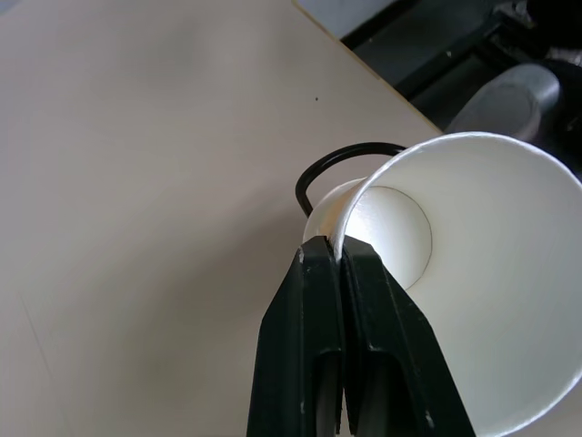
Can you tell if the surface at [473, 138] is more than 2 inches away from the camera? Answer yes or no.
Yes.
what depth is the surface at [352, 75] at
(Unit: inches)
12.7
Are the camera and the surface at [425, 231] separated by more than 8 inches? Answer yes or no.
No.
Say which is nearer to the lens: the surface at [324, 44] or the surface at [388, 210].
surface at [388, 210]
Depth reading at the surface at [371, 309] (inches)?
2.6
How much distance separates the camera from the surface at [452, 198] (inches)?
5.4
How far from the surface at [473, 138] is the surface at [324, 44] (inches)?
11.5
